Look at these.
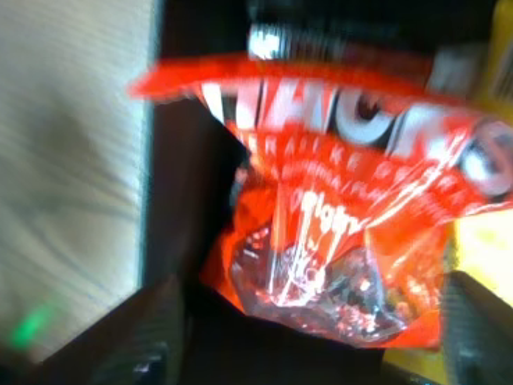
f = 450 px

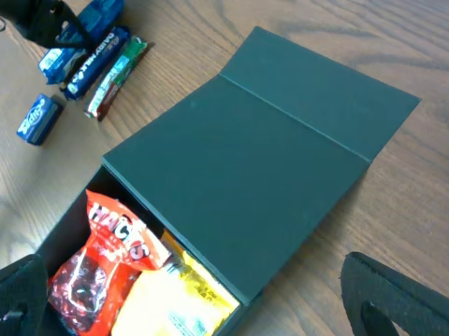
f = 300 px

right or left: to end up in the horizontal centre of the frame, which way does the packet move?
Right.
